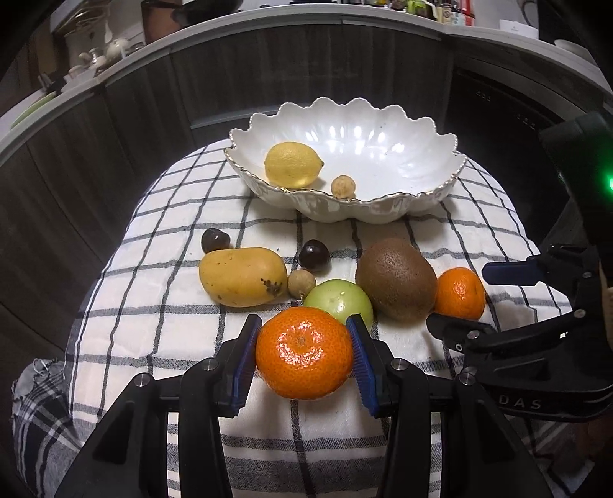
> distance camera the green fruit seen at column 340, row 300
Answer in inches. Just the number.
5.4
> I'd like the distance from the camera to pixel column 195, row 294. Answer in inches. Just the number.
7.6
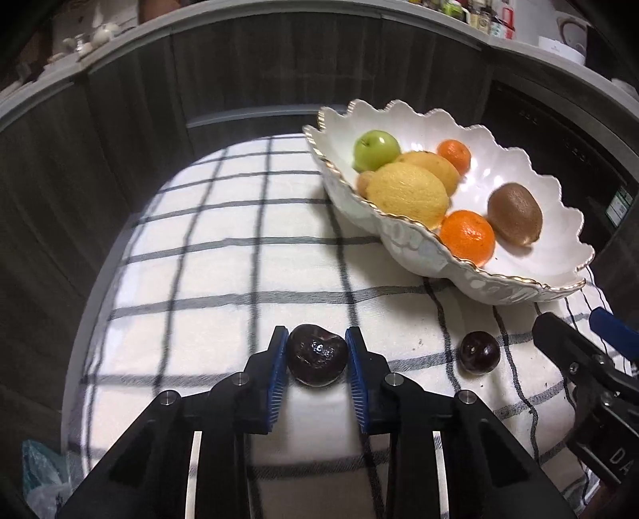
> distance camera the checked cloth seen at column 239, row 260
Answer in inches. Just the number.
6.9
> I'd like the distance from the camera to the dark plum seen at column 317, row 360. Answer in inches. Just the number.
4.1
